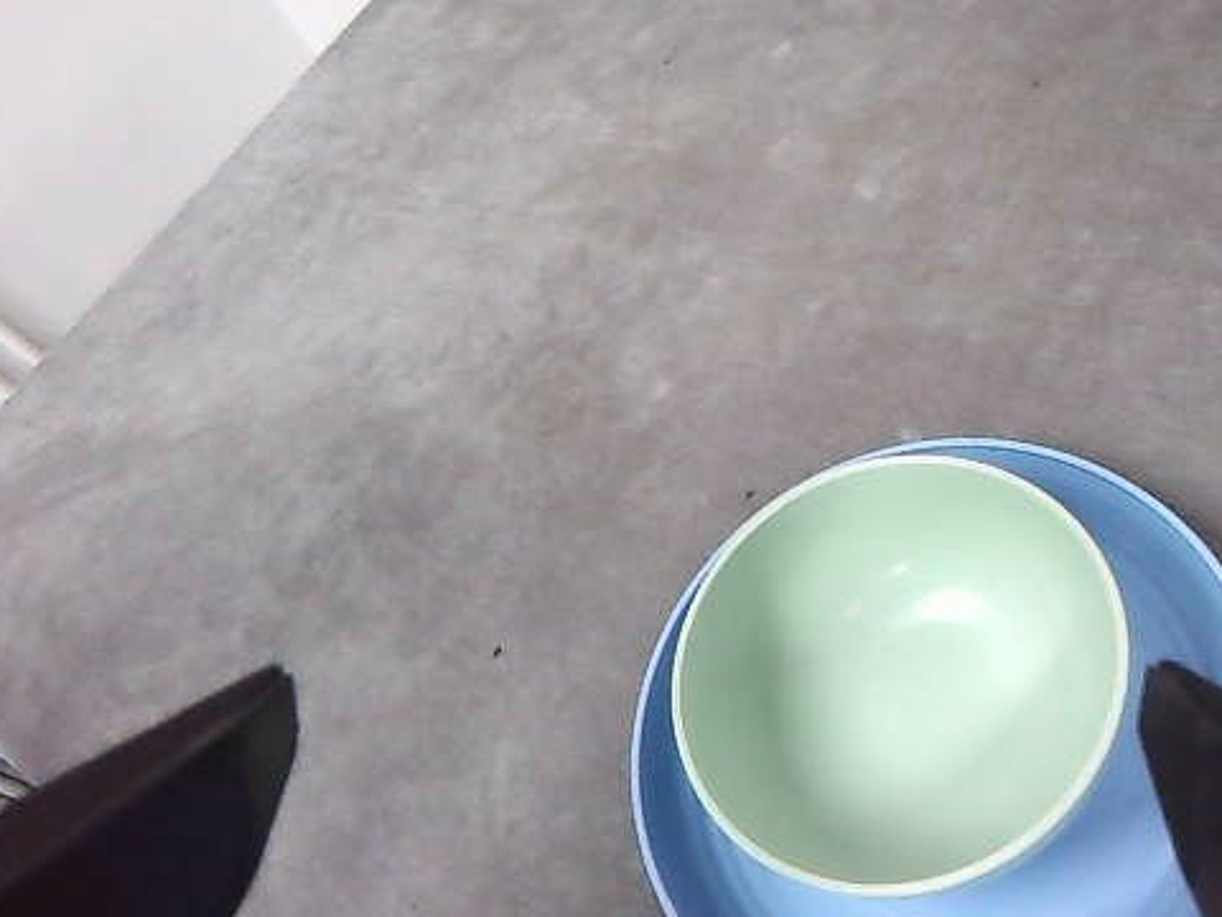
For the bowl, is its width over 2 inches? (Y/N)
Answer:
Y
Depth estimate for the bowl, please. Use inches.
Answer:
Approximately 15.4 inches
